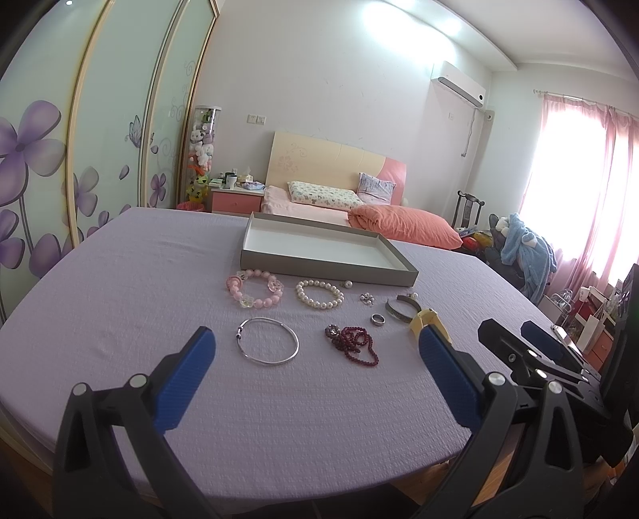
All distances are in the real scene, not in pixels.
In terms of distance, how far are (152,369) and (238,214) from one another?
6.627 ft

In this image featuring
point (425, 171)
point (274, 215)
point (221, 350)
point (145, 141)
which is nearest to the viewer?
point (221, 350)

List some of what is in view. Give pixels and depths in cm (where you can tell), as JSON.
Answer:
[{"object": "pink bead bracelet", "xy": [256, 294]}, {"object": "silver bangle", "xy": [266, 345]}, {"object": "dark red bead necklace", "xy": [356, 344]}, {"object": "grey tray", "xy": [320, 266], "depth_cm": 39.8}, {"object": "pearl bracelet", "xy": [320, 294]}, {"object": "ring", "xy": [378, 319]}]

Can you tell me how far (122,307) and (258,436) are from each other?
227mm

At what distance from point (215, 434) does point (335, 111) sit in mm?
2581

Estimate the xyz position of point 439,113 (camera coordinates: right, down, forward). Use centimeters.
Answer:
(146.9, -179.1, 232.0)

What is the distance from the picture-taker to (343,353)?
0.269m

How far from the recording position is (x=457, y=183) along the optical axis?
2826mm

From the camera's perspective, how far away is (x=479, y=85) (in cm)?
205.4

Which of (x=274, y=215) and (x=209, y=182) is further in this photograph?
(x=209, y=182)

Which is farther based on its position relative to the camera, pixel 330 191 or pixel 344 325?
pixel 330 191

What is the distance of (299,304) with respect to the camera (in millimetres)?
339

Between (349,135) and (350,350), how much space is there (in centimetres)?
244.7

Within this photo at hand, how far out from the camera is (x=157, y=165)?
1467mm

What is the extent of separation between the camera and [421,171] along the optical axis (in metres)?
2.627

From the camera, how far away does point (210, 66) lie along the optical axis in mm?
1619

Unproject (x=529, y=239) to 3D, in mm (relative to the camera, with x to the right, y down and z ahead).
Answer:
(1708, -169, 1435)

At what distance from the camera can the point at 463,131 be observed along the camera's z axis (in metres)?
2.490
